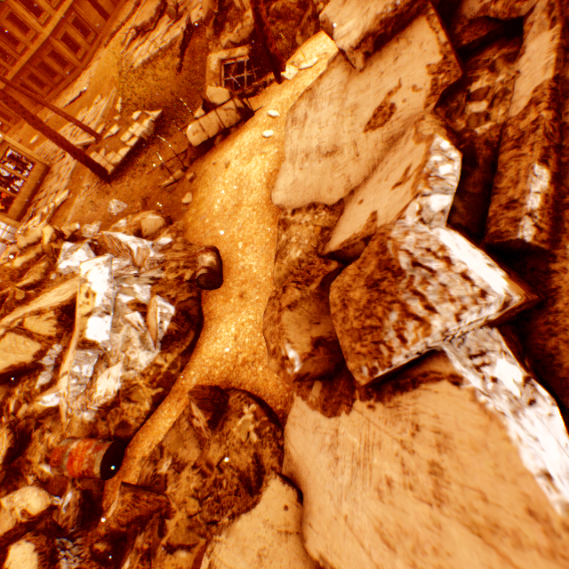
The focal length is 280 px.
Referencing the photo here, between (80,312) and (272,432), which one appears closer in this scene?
(272,432)

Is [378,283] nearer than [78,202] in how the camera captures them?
Yes

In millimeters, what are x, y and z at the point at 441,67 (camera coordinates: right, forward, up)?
(2029, 3678, 2810)

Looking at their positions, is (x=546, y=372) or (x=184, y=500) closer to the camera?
(x=546, y=372)

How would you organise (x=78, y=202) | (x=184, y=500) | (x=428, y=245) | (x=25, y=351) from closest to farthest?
1. (x=428, y=245)
2. (x=184, y=500)
3. (x=25, y=351)
4. (x=78, y=202)

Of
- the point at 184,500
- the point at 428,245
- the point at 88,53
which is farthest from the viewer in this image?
the point at 88,53

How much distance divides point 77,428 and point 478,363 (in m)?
6.35

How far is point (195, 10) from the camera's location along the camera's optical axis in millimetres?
14195

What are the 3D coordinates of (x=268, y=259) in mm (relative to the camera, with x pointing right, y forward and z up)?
(-325, 5629, 501)

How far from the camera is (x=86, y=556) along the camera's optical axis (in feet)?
12.5

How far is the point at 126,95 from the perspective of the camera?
15531 mm

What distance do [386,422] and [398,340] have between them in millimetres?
783

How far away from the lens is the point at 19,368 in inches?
246

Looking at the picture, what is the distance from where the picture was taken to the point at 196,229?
730cm

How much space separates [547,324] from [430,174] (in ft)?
5.77

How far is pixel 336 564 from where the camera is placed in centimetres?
234

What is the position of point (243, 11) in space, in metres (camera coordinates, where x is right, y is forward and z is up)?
(-1.47, 10.14, 9.74)

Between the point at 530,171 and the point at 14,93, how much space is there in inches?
1880

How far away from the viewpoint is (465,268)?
222 cm

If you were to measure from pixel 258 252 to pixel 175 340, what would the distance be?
2.29 metres

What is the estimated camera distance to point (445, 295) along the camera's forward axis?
216 centimetres

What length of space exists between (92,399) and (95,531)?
1.95m

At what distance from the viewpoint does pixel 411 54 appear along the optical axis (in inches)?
157
